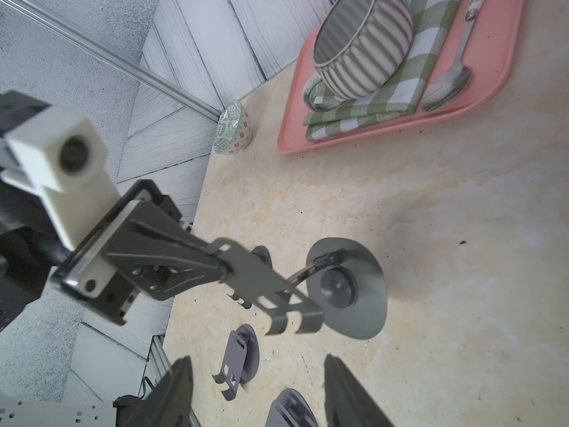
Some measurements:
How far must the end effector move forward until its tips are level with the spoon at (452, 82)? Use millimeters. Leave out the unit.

199

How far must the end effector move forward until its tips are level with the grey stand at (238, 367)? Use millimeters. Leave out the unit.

183

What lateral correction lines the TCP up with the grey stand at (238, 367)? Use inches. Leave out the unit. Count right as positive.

-1.3

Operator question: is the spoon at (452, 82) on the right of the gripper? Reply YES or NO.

YES.

